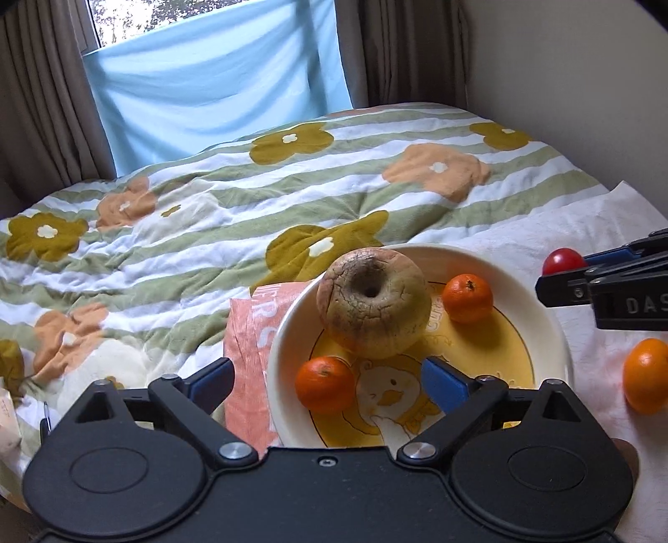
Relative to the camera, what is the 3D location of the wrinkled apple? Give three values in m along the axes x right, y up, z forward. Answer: (0.027, -0.006, 0.180)
